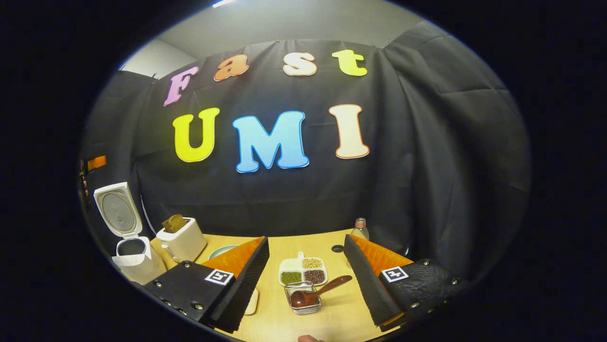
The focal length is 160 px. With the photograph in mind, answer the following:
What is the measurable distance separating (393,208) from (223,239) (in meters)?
0.890

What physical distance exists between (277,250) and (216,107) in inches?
33.14

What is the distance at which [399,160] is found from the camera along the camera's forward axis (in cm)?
66.4

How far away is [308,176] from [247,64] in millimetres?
831

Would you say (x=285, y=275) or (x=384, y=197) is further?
(x=384, y=197)

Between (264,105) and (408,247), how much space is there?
1140mm

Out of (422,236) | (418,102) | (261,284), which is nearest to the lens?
(261,284)

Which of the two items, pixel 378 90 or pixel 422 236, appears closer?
pixel 422 236

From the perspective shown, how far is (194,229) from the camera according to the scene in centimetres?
49.6

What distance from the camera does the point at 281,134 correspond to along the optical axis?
684 millimetres

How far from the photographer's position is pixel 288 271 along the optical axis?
42.4 cm

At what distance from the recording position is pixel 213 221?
26.99 inches

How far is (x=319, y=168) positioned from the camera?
0.707m

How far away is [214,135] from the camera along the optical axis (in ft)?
2.134

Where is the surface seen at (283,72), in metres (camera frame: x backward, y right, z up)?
(-0.662, -0.117, 0.633)

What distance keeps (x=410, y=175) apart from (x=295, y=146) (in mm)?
606

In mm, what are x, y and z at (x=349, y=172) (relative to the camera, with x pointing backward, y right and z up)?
(-716, 216, 8)

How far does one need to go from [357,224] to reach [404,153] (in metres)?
0.528

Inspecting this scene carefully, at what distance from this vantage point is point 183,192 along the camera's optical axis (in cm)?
64.9

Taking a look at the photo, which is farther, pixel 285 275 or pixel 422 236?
pixel 422 236

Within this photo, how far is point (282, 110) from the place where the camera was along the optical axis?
67.8cm

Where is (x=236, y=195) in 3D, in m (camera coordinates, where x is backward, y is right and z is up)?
(-0.688, -0.331, -0.124)

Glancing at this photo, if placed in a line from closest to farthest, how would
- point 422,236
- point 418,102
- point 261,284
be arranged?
point 261,284 < point 422,236 < point 418,102
